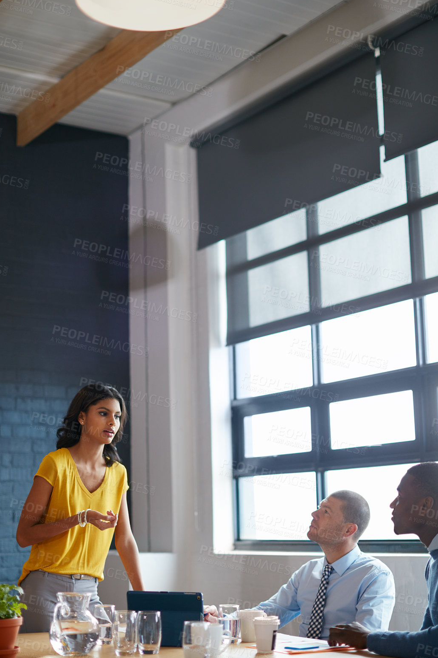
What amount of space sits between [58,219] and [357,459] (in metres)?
2.65

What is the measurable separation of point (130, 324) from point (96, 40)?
75.3 inches

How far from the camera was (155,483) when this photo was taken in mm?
5054

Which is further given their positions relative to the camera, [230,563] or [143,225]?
[143,225]

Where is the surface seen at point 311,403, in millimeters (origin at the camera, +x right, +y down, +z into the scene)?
(528, 426, 4307)

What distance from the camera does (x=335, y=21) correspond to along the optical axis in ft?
13.8

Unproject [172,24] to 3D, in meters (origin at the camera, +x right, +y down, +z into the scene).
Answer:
(-0.19, -1.21, 3.03)

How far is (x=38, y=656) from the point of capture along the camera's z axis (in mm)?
2121

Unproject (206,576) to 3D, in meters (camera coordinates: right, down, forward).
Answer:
(-0.08, 1.54, 4.69)

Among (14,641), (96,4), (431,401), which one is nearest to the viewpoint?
(14,641)

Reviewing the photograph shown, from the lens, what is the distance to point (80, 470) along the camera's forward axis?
316 centimetres

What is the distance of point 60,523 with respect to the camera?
2.87 m

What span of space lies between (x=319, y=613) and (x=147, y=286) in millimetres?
2903

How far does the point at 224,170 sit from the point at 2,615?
3.47 m

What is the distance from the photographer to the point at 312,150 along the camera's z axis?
434 cm

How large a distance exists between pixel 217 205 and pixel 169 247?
49 centimetres

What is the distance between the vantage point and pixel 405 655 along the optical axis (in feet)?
6.77

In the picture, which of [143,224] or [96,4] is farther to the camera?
[143,224]

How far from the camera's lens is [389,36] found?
12.8ft

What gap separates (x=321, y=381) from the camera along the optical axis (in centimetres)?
425

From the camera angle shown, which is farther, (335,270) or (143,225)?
(143,225)

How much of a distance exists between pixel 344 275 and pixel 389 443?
37.2 inches

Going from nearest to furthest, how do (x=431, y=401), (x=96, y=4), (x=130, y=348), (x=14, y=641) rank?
(x=14, y=641)
(x=96, y=4)
(x=431, y=401)
(x=130, y=348)
